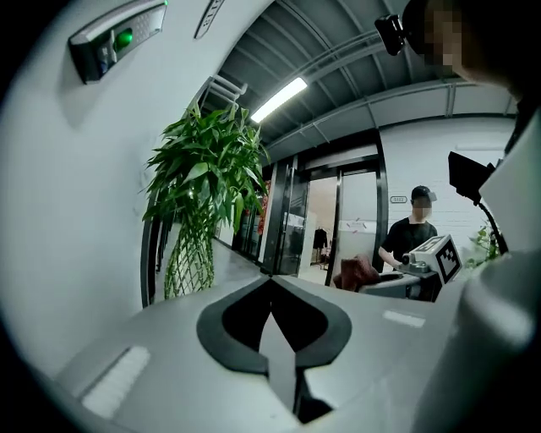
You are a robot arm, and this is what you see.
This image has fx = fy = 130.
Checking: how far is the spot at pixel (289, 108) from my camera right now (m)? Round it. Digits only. 2.0
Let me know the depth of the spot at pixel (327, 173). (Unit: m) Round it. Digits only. 2.7
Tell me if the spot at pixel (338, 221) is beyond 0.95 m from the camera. yes
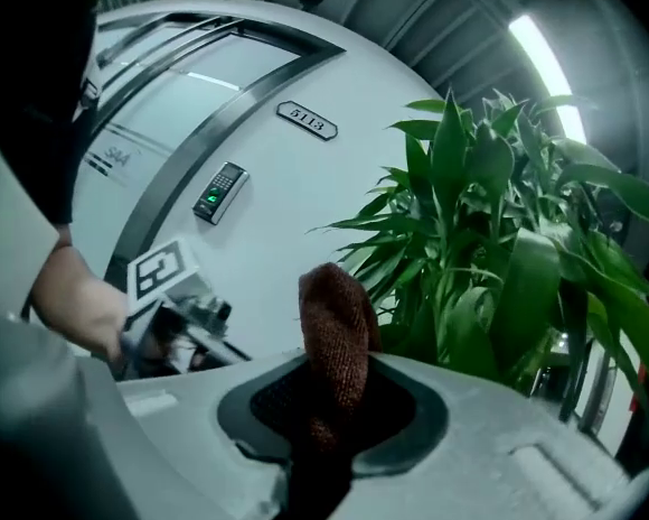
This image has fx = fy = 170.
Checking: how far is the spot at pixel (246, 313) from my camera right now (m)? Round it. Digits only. 0.5
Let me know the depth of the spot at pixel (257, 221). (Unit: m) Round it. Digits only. 0.5
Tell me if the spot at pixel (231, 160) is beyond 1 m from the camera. no
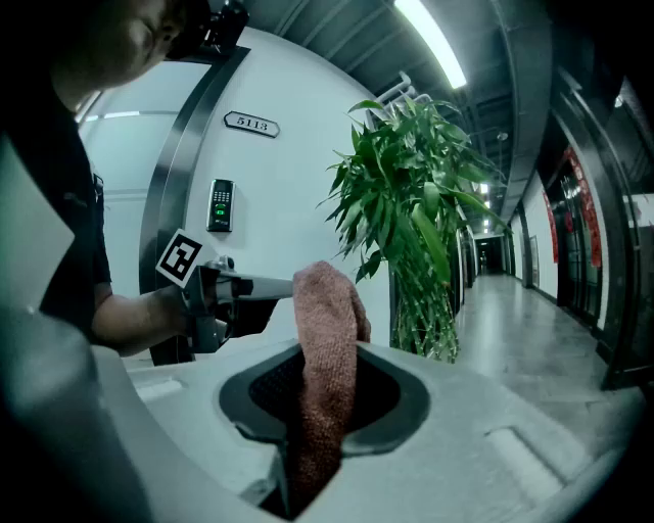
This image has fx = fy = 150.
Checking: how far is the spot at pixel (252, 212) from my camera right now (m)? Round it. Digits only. 0.5
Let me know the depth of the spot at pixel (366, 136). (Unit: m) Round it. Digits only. 0.4
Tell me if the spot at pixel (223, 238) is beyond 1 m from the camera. no
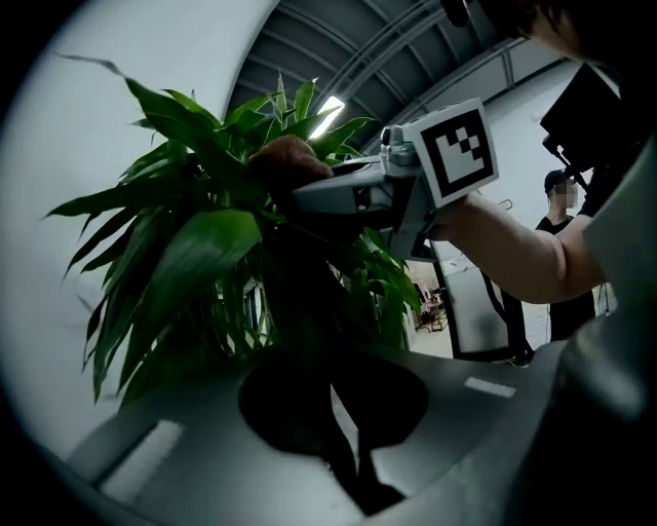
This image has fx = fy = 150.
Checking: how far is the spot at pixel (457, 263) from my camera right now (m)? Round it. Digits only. 1.8
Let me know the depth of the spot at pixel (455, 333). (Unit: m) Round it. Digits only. 1.7
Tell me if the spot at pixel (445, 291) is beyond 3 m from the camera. no
